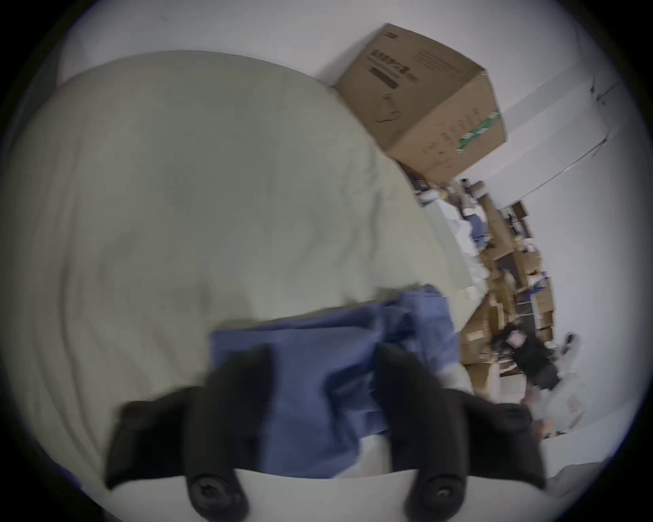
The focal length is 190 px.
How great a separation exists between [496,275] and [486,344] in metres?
0.526

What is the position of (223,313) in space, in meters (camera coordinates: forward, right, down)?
(0.165, -0.099, 0.050)

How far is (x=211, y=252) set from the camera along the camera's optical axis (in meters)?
0.180

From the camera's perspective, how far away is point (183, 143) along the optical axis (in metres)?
0.199

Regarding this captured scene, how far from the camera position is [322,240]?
27.1 cm

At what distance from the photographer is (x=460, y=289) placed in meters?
0.478

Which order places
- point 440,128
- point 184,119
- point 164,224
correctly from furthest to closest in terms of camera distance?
point 440,128 > point 184,119 > point 164,224

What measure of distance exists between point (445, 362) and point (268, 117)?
1.938ft

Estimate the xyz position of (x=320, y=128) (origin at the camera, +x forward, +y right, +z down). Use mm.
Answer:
(417, -16, -340)

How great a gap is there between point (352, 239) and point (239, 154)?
0.226 metres

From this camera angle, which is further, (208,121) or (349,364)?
(208,121)

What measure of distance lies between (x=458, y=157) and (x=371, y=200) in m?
0.666

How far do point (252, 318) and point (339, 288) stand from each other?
119 millimetres

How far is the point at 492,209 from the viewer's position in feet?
3.626

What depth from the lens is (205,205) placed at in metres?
0.194

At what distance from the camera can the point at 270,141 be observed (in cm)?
29.7

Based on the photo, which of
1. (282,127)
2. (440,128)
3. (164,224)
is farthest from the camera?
(440,128)

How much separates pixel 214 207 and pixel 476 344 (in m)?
1.413

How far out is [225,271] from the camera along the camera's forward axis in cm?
18.2

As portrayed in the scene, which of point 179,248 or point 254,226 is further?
point 254,226

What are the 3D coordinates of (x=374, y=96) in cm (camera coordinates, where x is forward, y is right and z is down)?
(58.1, 19.4, -67.6)

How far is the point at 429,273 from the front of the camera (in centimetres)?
41.3
